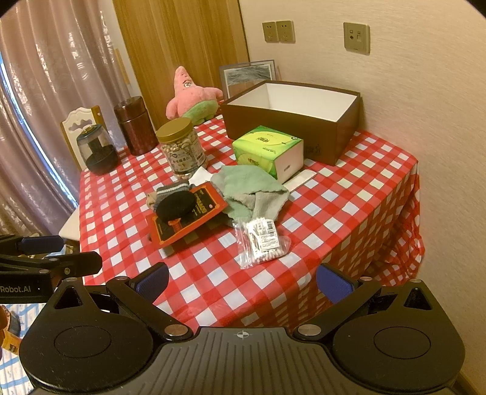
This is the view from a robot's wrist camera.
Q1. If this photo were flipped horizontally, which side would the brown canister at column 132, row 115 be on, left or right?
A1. Right.

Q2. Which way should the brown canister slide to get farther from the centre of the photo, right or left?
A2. Left.

